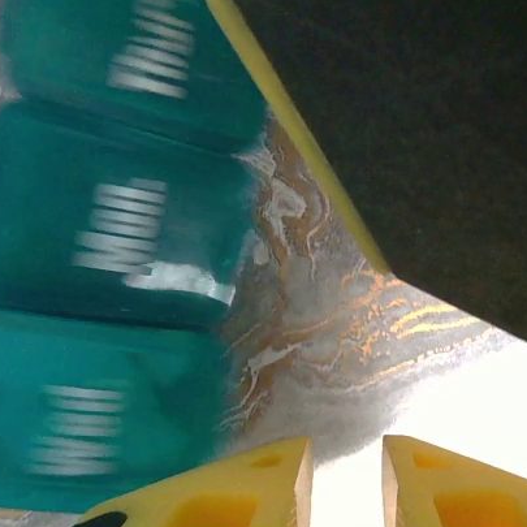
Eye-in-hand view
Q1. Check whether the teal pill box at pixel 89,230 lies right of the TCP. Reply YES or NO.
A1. NO.

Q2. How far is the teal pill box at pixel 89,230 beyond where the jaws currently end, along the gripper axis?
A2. 0.022 m.

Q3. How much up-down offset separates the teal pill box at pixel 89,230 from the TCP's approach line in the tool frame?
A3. Shift 0.036 m up to line up.

